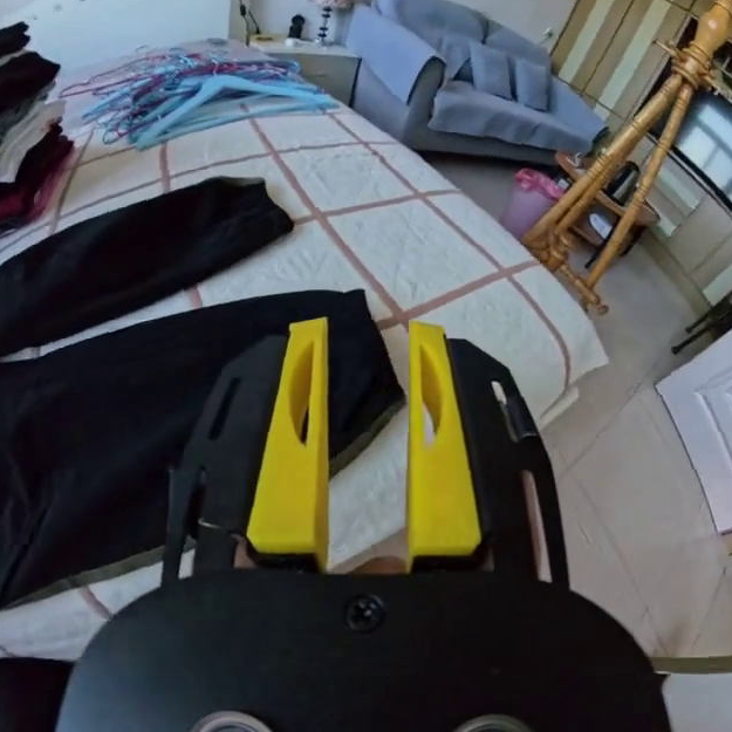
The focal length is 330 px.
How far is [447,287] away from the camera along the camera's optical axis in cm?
36.5

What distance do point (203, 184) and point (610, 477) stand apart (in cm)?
144.8

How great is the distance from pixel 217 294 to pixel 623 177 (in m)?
1.88

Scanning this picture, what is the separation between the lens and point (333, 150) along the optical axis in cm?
50.2

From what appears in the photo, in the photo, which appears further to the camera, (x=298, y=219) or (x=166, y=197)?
(x=298, y=219)

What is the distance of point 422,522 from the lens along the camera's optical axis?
63 mm

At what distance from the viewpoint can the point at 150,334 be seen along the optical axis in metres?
0.26

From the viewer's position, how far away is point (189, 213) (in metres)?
0.33

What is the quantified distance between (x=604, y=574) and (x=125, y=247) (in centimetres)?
145.3

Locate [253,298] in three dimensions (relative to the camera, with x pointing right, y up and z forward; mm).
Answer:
(-106, 64, 294)

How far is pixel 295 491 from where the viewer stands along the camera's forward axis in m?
0.07

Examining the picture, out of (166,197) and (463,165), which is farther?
(463,165)

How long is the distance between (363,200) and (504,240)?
0.22m

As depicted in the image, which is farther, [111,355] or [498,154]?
[498,154]

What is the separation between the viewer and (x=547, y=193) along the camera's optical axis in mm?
1312

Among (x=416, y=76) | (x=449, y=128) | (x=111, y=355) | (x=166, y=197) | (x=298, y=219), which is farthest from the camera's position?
(x=449, y=128)

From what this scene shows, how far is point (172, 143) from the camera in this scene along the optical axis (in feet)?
1.50

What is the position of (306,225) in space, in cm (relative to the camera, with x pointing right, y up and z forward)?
(-7.5, 17.6, 38.6)

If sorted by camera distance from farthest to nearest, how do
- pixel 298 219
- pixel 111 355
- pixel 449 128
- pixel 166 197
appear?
1. pixel 449 128
2. pixel 298 219
3. pixel 166 197
4. pixel 111 355

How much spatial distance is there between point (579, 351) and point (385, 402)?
0.958 feet

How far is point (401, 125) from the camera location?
4.601ft

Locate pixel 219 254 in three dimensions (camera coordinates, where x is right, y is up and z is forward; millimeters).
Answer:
(-156, 118, 318)

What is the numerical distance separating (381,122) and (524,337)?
175.3 centimetres
